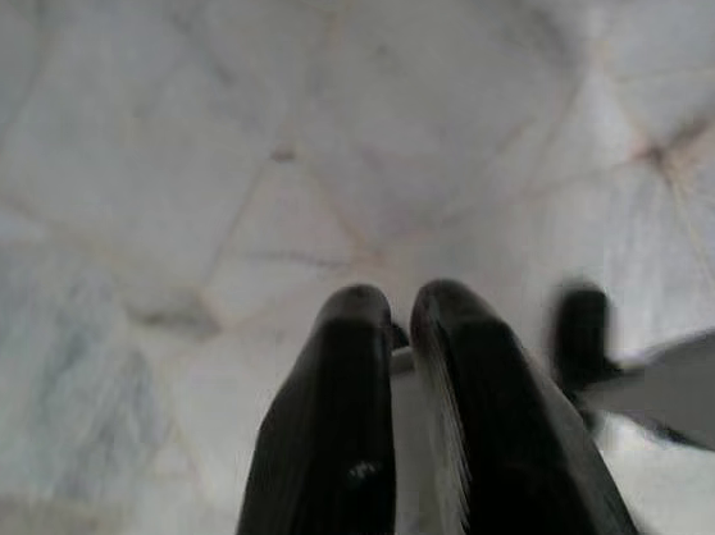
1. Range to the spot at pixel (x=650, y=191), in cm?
64.0
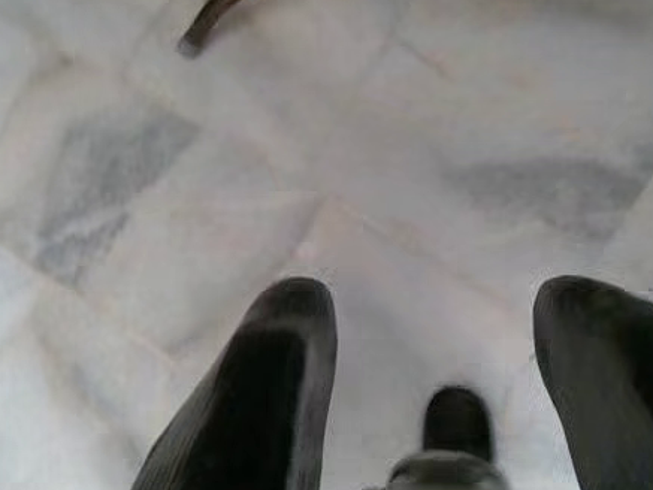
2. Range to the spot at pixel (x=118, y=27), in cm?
80.4
